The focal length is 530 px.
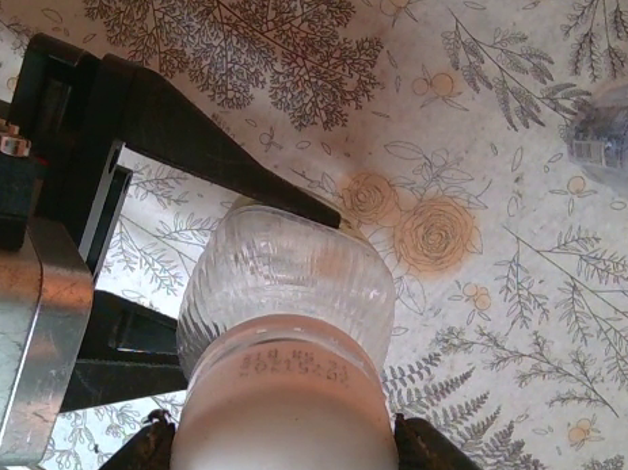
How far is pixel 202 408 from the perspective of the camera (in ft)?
0.29

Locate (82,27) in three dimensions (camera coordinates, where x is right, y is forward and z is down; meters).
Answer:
(-0.117, 0.264, -0.105)

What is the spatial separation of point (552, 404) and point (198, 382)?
28.1 cm

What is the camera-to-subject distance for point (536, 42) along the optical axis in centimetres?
27.4

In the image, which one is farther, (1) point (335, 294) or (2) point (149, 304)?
(2) point (149, 304)

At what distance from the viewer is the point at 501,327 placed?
303 mm

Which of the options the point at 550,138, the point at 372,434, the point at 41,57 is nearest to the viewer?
the point at 372,434

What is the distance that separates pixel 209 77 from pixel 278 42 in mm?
39

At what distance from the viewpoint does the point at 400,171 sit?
28.4cm

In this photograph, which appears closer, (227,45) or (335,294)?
(335,294)

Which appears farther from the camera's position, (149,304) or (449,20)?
(149,304)

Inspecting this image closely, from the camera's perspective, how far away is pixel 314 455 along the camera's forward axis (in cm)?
8.6

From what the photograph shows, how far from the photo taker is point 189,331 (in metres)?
0.15

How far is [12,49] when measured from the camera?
0.867ft

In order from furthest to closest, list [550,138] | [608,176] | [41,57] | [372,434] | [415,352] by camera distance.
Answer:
[415,352]
[550,138]
[608,176]
[41,57]
[372,434]

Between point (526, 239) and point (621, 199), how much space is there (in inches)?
2.05

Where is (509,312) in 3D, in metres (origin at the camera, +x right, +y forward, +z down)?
(0.109, 0.301, 0.044)

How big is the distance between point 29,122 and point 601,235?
28.0cm

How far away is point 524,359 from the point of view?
30.7 cm

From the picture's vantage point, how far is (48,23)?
26.3 centimetres

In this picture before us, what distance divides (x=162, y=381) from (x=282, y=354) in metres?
0.10

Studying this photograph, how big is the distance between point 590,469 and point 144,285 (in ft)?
0.95

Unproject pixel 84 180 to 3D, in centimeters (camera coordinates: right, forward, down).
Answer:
(-6.2, 13.9, -1.5)
